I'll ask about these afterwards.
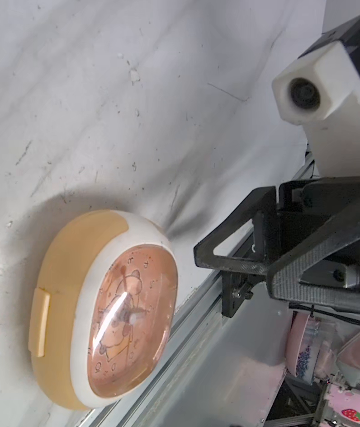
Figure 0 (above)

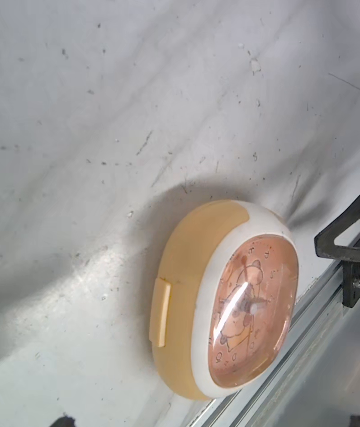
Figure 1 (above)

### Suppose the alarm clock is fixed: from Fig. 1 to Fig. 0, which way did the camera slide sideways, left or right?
Right.

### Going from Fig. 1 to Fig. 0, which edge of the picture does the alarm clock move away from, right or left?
Right.

